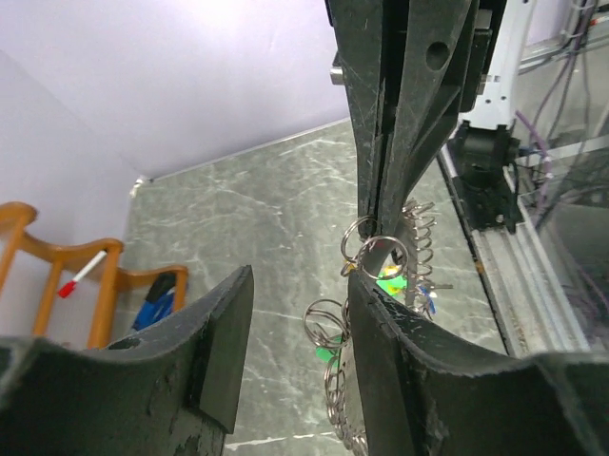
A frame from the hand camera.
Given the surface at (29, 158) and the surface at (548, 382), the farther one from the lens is the surface at (29, 158).
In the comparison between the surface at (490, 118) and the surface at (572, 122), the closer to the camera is the surface at (490, 118).
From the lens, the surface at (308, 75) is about 77.0 cm away.
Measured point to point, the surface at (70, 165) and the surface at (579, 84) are 107.5 cm apart.
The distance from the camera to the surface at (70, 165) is 77.4 cm.
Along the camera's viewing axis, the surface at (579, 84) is 76.8 cm out.
